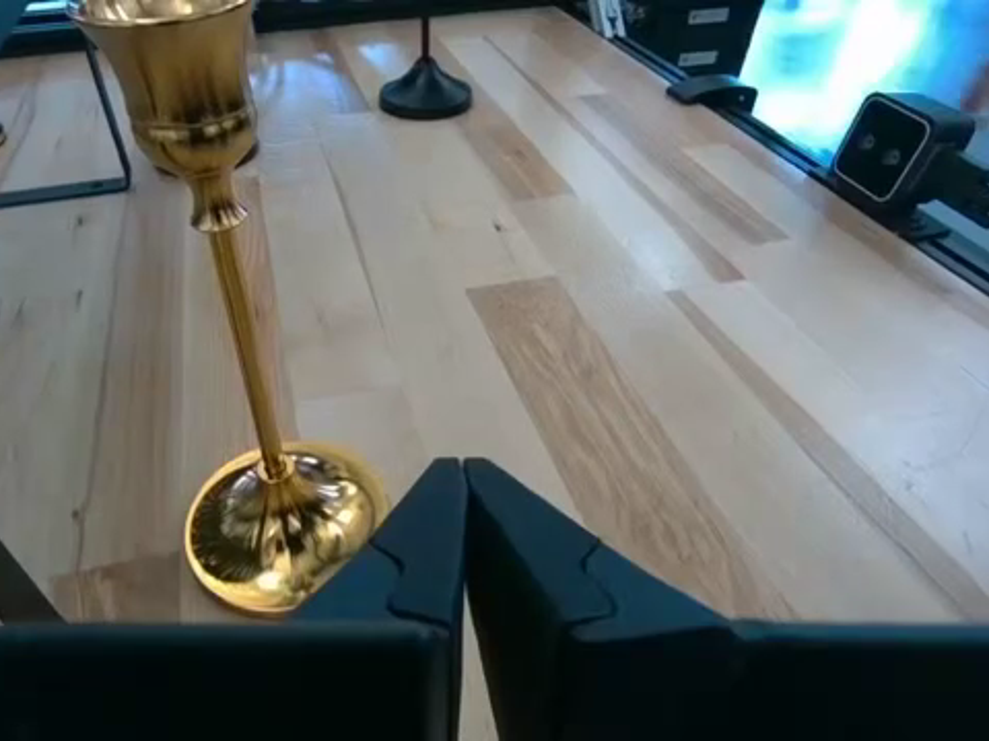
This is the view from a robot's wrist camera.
Tell me the distance from the viewpoint to the tall gold holder at <287, 511>. Measure in centimetres.
20.8 cm

Need to know: does aligning with the tall gold holder at <287, 511> require a leftward move of the jaws? Yes or no?
yes

In the wrist camera image, does the gripper need to move up or down to point straight at the tall gold holder at <287, 511>?
down

